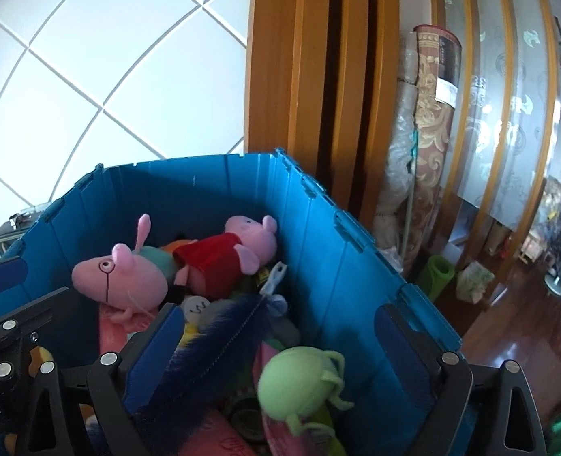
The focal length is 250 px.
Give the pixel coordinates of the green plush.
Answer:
(296, 380)

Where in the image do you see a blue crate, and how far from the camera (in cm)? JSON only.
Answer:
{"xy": [187, 164], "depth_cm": 47.1}

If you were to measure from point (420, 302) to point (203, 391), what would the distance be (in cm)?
19.2

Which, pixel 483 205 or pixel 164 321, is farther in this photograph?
pixel 483 205

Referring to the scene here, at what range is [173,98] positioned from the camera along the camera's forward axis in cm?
59.8

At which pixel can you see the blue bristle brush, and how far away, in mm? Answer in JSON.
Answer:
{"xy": [219, 343], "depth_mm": 224}

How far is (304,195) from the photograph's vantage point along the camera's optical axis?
1.095 feet

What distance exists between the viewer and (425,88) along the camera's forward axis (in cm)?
71.4

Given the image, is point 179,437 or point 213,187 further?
point 213,187

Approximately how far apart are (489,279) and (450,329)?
116.0 cm

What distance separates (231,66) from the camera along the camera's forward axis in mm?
611

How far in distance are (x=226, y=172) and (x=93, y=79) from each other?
1.715ft

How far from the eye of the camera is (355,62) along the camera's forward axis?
590 mm

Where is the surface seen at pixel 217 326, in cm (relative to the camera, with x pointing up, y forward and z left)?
(-10.2, 23.8, 6.6)

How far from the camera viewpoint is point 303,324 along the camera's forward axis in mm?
325

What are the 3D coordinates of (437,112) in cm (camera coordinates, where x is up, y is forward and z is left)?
(43.7, 73.0, -59.0)

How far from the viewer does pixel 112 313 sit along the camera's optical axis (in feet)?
0.772

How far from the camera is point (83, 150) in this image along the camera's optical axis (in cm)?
54.9

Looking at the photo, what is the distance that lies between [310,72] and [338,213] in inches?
19.93

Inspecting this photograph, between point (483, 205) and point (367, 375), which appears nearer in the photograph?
point (367, 375)
